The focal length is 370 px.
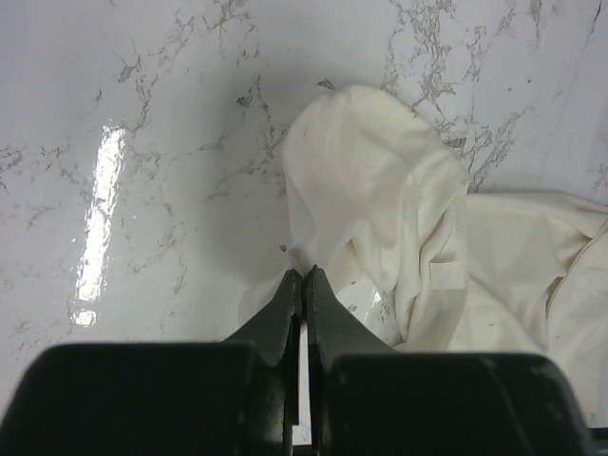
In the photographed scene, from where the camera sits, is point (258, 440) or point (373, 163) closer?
point (258, 440)

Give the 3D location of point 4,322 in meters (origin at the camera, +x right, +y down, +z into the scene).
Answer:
(-0.196, 0.060, 0.237)

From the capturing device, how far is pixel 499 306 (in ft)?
1.17

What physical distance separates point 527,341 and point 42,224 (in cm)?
43.2

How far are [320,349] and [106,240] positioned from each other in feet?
0.73

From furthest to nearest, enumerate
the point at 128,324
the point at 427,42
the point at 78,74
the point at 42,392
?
the point at 427,42, the point at 128,324, the point at 78,74, the point at 42,392

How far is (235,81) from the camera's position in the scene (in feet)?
0.82

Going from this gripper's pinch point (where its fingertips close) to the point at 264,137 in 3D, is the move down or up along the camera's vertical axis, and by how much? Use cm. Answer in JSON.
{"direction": "up", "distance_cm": 8.4}

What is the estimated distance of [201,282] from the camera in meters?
0.27

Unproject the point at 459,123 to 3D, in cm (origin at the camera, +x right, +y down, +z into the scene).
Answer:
(12.8, -9.1, 31.6)

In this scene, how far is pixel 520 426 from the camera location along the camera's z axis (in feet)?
0.10

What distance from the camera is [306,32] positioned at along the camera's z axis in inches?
10.11

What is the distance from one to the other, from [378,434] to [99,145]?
25.4 centimetres

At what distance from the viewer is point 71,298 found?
0.25m

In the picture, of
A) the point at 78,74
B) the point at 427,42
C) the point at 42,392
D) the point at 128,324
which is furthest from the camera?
the point at 427,42

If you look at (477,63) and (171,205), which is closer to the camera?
(171,205)

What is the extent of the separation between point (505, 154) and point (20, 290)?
397 mm

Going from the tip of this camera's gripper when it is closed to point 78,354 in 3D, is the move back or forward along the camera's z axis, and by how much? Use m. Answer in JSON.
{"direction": "back", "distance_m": 0.116}

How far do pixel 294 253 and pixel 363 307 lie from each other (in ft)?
0.64

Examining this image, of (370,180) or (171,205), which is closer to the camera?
(171,205)

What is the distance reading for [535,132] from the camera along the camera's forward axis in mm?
346

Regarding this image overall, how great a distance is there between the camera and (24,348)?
0.24 meters

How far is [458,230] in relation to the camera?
1.057 ft

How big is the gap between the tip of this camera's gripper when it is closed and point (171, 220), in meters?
0.14

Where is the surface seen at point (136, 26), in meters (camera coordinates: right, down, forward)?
(-0.105, -0.124, 0.223)

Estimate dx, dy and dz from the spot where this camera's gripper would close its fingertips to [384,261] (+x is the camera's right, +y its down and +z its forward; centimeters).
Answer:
(6.0, 0.6, 13.9)

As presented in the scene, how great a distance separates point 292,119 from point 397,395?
0.26 metres
